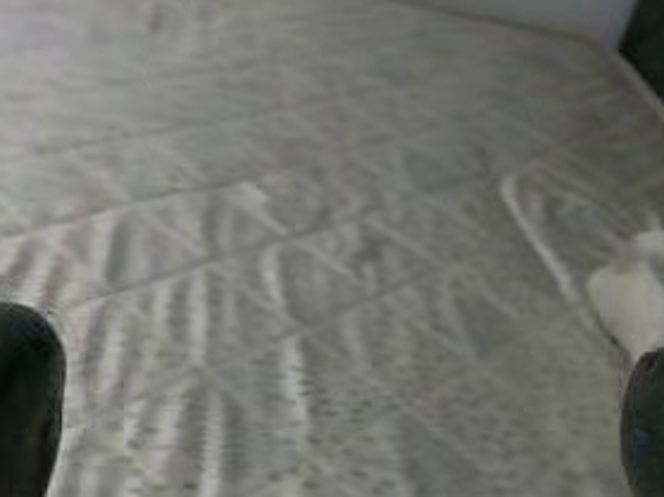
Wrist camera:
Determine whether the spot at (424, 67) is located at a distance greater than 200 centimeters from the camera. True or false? False.
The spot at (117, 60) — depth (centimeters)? 102.2 centimeters.
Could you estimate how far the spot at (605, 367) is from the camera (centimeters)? 78.9 centimeters.
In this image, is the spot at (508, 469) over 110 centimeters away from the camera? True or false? False.
